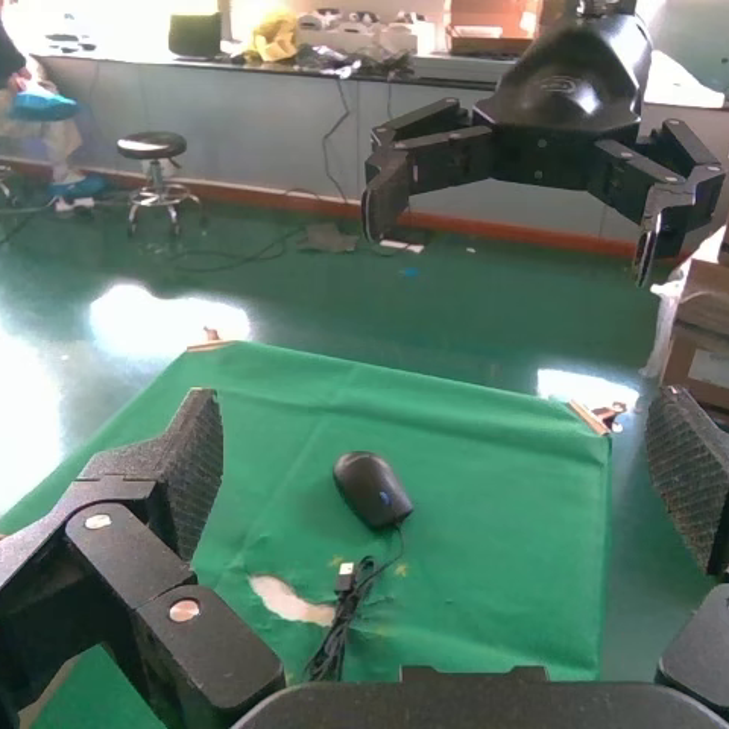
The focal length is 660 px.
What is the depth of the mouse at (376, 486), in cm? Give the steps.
Real span ≈ 5.8 cm
Edges: (348, 505), (395, 474)
Span in pixels = √((395 - 348)² + (505 - 474)²) = 56 px
Depth = focal length · real span / span in pixels = 660 · 5.8 / 56 = 68.4 cm
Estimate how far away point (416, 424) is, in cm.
81.8
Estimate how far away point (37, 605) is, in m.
0.096
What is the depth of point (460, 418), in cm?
83.1
